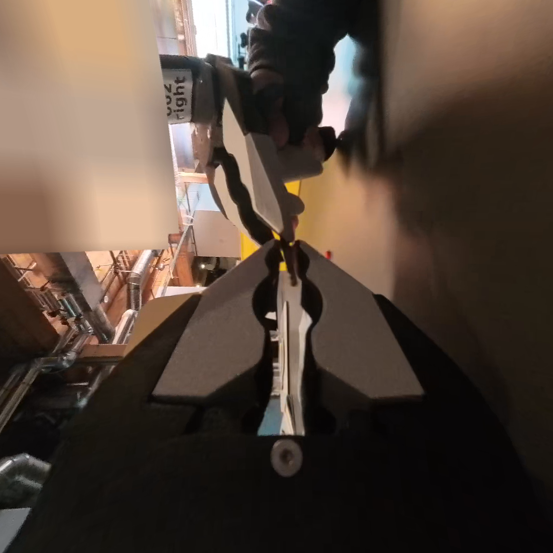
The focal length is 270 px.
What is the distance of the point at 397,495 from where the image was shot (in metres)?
0.045

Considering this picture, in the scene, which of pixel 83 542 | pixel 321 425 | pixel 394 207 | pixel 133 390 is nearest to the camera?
pixel 83 542

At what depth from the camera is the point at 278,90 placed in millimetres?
196

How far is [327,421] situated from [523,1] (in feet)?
0.809

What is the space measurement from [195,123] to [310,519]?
0.258 metres

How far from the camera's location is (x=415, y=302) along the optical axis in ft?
0.369

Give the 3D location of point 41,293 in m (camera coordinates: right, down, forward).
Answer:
(-2.275, 0.155, 2.799)

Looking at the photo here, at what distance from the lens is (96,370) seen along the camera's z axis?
328.2 centimetres

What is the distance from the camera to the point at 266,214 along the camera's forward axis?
14.9 cm

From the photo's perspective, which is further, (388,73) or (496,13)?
(388,73)

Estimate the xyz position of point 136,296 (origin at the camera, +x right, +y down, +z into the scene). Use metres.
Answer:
(-2.243, 0.308, 4.564)

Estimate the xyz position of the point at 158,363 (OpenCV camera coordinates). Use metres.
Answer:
(-0.031, 0.023, 0.074)

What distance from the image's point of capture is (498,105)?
0.073 meters

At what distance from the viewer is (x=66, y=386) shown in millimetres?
3204

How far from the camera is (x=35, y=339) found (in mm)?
2823

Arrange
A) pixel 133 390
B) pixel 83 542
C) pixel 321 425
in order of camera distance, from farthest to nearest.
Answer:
pixel 321 425, pixel 133 390, pixel 83 542

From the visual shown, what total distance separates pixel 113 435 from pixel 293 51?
251 millimetres

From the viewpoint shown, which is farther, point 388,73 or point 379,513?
point 388,73

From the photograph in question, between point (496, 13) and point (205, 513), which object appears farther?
point (496, 13)

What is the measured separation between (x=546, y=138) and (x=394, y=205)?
72 mm

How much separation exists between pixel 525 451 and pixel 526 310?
0.112 feet

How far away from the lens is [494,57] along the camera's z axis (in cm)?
7.5
